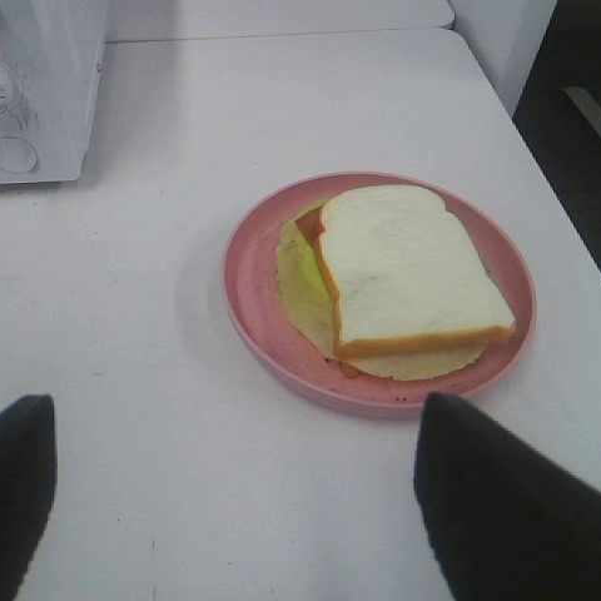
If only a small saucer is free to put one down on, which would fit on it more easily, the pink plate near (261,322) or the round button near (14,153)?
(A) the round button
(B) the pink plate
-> A
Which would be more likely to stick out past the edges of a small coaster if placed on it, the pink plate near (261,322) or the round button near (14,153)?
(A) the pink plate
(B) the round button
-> A
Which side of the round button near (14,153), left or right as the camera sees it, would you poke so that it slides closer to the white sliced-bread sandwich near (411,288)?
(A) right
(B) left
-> B
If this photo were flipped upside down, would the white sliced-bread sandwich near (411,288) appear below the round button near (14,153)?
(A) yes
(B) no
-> B
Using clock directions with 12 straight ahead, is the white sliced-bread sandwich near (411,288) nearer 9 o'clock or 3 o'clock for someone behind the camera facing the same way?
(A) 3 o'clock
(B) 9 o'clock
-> A
